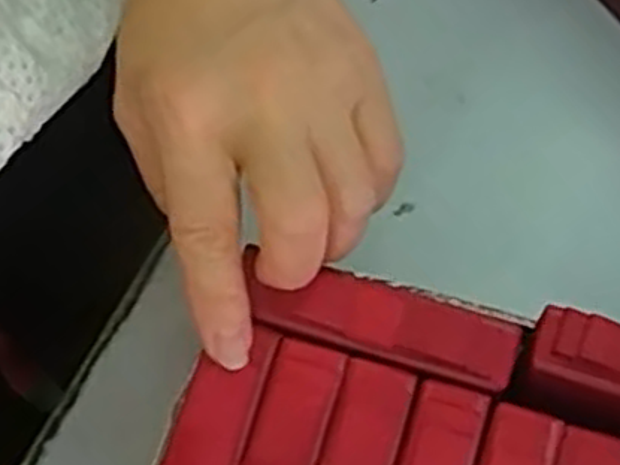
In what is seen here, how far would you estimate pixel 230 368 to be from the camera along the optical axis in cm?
29.3

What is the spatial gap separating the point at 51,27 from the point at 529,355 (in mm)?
187

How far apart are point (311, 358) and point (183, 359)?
0.122 metres

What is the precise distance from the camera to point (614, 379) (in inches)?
11.21

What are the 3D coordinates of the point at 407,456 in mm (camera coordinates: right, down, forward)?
(29, 66, 285)

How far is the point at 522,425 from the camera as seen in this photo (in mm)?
285

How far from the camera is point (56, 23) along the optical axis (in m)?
0.337

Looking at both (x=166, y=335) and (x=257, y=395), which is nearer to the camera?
(x=257, y=395)

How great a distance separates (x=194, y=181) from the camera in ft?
0.919

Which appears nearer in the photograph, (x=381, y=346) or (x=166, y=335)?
(x=381, y=346)

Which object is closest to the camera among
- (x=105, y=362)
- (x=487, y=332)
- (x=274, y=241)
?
(x=274, y=241)

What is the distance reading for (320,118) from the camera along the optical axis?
11.07 inches

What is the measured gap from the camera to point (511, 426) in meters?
0.285

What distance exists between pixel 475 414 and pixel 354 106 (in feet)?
0.321

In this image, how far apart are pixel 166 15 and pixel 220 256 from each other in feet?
0.227

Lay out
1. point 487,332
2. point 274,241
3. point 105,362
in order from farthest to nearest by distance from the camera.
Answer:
1. point 105,362
2. point 487,332
3. point 274,241

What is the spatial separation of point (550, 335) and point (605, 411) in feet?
0.093

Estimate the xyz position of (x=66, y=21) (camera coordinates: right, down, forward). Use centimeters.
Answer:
(-7.9, -6.9, 34.0)

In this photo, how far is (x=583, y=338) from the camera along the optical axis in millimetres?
288

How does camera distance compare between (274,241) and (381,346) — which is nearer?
(274,241)

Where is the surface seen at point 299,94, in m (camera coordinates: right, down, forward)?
(-0.002, -0.038, 0.277)

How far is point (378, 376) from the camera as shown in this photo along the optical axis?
0.294 m

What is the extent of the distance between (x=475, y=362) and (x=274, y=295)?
0.212ft
